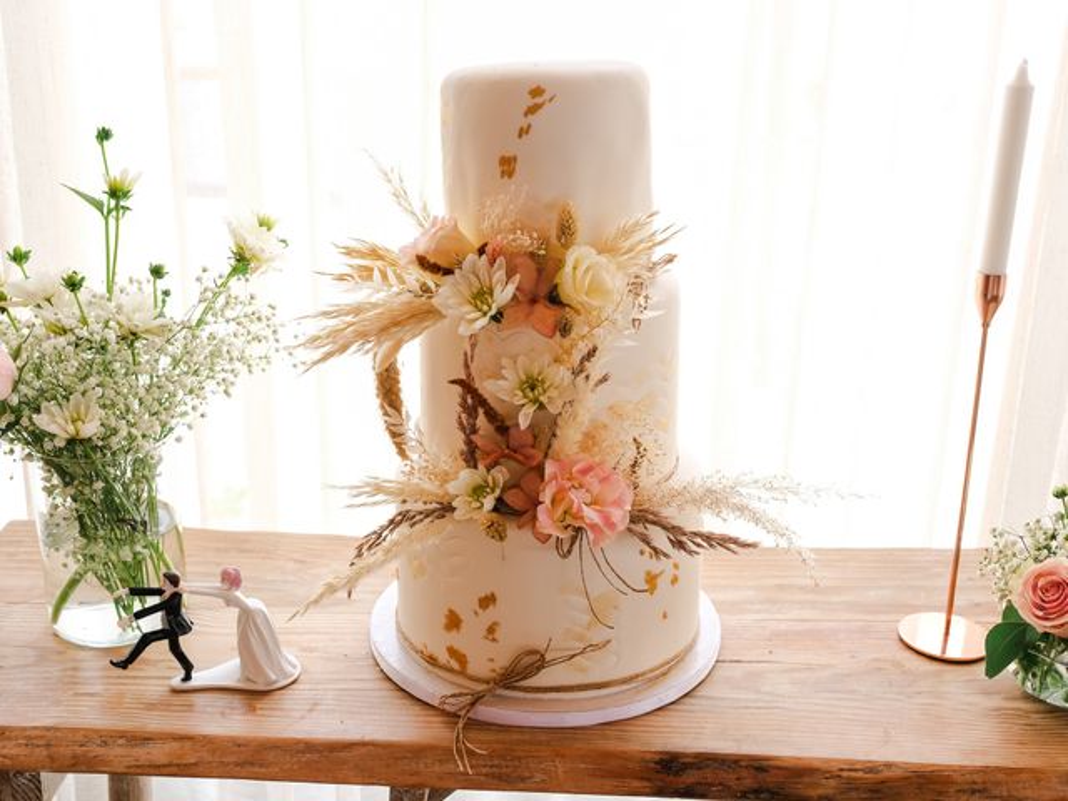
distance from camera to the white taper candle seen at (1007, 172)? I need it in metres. 1.279
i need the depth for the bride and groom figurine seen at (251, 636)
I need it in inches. 51.0
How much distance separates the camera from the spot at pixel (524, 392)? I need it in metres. 1.182
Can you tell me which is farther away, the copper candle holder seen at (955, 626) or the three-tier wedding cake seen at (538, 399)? copper candle holder
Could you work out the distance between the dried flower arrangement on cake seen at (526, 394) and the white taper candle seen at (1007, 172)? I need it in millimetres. 413
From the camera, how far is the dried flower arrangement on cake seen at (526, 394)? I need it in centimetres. 118.1
